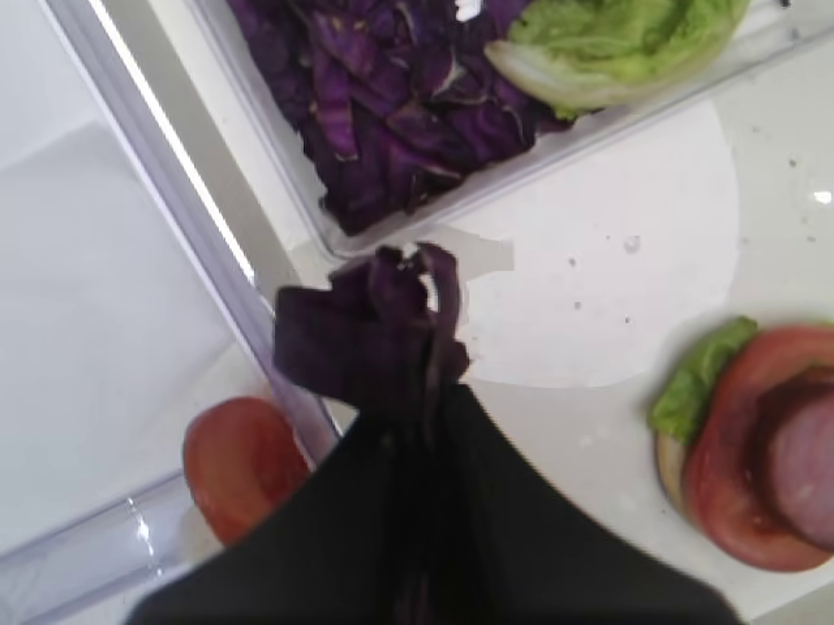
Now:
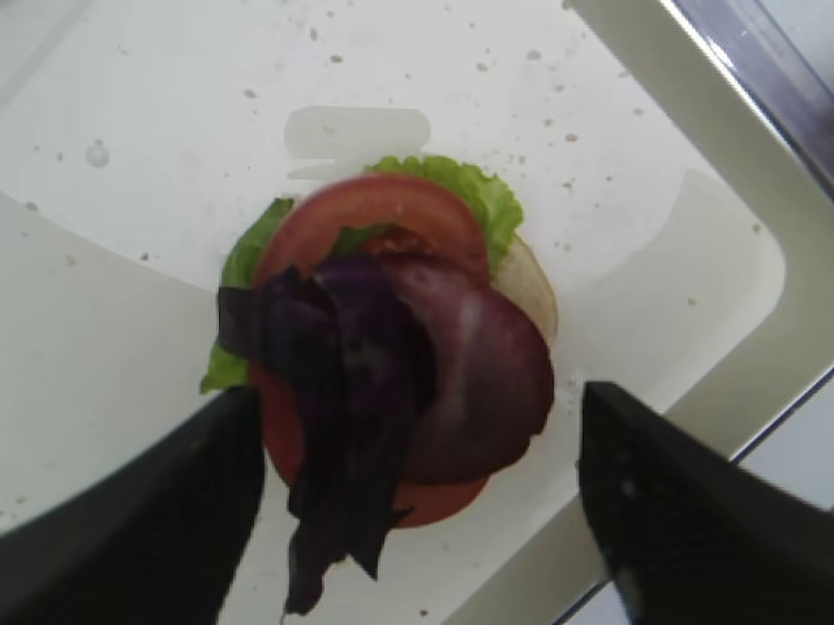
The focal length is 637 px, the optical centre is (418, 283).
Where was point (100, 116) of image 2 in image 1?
[649, 221]
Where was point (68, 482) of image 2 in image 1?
hidden
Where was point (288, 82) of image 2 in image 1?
[776, 242]
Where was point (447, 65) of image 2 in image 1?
out of view
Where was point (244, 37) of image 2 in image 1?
[764, 204]
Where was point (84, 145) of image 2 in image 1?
[629, 235]
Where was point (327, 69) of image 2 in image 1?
[804, 243]
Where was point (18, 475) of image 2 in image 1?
hidden
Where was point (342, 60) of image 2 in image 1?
[816, 240]
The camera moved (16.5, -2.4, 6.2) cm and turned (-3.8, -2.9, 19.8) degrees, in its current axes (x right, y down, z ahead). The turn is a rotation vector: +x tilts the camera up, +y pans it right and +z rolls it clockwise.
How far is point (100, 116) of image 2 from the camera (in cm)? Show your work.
Match in image 1: (649, 221)
Lens distortion: small
Corrected for the turn = (649, 221) rotated by (3.8, 2.9, -19.8) degrees = (645, 94)
Disparity in x = 645 − 100 = 545 px
Pixels from centre = 645 − 418 = 227 px
Depth = (focal length × move right − pixels from centre × move ahead) / disparity = (637 × 16.5 − 227 × 6.2) / 545 = (10510.5 − 1407.4) / 545 = 9103.1 / 545 = 16.7 cm
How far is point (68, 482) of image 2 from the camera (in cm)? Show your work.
Match in image 1: hidden, so can't triangulate
Depth ≈ 19.2 cm
